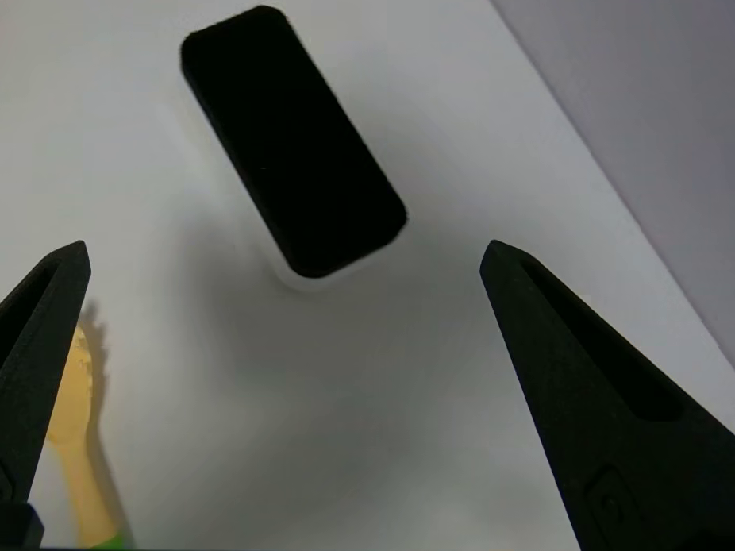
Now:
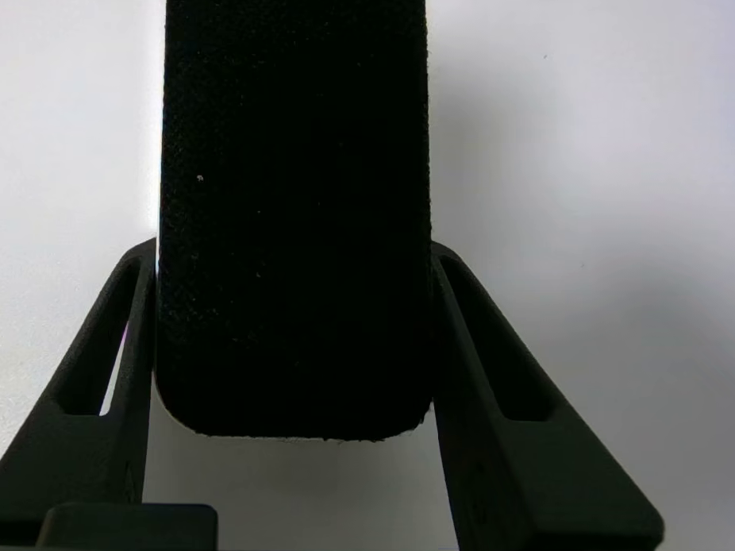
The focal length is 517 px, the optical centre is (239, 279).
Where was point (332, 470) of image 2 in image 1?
[324, 319]
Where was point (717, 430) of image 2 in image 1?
hidden
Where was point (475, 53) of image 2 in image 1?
[370, 90]
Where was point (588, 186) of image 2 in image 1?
[440, 156]
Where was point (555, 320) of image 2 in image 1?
[430, 229]
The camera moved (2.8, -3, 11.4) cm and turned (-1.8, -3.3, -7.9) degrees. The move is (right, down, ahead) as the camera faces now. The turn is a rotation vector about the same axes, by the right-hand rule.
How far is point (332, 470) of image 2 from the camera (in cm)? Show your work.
Same point in image 1: (324, 319)
Lens distortion: small
Without the rotation = (324, 319) rotated by (1.8, 3.3, 7.9) degrees = (349, 317)
Disparity in y = 317 - 470 = -153 px
Pixels from centre = 317 - 279 = 38 px
Depth = (focal length * move down - pixels from centre * move ahead) / disparity = (517 * (-3) - 38 * 11.4) / (-153) = (-1551 - 433.2) / (-153) = -1984.2 / (-153) = 13.0 cm
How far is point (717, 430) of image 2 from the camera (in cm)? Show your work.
Same point in image 1: hidden, so can't triangulate
Estimated depth ≈ 13.5 cm
